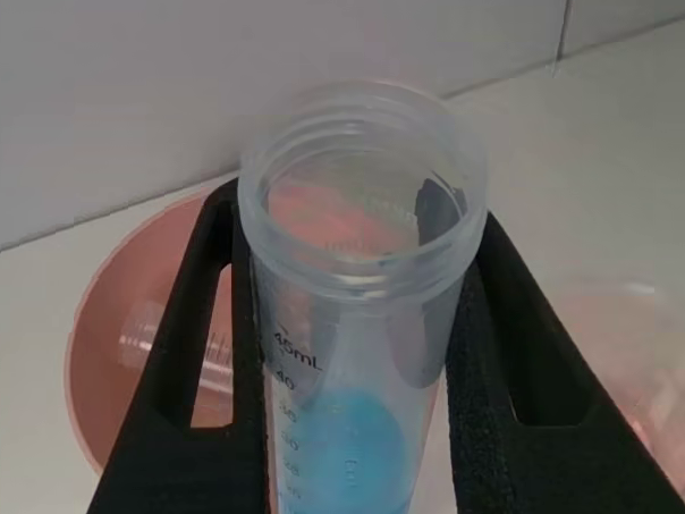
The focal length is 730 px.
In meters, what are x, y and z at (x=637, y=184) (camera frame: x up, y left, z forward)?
(0.038, -0.154, 0.394)

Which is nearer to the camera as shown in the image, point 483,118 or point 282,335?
point 282,335

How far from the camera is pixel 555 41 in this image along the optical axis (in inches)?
16.60

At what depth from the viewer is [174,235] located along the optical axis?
0.34 metres

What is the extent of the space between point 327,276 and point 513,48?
357 millimetres

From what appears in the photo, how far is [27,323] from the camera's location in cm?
39.9

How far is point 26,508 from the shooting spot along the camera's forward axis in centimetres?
35.5

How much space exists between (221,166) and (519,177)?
166mm

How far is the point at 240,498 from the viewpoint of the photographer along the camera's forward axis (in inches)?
2.82

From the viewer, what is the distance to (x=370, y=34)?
14.59 inches

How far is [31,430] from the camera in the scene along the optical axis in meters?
0.37

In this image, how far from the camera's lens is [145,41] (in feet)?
1.07

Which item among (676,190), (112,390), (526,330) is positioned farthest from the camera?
(676,190)

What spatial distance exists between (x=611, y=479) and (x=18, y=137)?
343mm

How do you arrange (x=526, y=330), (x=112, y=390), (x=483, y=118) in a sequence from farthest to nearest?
(x=483, y=118), (x=112, y=390), (x=526, y=330)

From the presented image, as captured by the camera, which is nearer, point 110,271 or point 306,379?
point 306,379

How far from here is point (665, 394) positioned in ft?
1.10

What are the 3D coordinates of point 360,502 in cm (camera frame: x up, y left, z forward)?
(-4.3, -0.3, 13.0)

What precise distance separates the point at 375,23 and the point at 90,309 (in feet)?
0.64

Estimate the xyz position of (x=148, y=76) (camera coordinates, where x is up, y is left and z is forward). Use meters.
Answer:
(0.087, 0.094, 0.344)

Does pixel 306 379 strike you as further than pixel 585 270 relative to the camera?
No

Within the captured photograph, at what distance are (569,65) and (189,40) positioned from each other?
0.744ft

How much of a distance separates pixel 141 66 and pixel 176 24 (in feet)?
0.09
